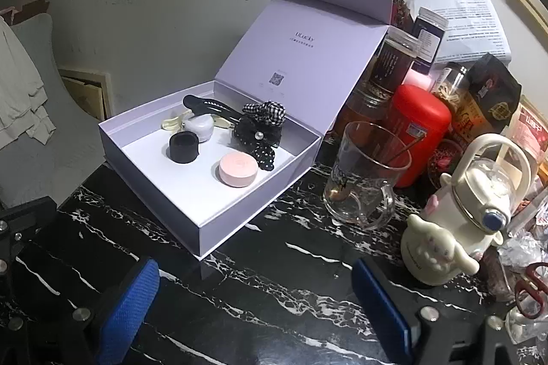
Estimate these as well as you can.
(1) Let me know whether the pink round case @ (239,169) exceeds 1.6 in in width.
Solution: Yes.
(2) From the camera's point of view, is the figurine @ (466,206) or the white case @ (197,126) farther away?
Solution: I'd go with the white case.
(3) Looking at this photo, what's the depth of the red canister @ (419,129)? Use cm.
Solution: Around 31.8 cm.
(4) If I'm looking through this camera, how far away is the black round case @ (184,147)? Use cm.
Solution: It's roughly 34.7 cm from the lens.
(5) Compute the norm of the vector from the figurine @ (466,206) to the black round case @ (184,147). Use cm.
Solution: 35.0 cm or so.
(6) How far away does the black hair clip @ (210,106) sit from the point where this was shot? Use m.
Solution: Roughly 0.390 m.
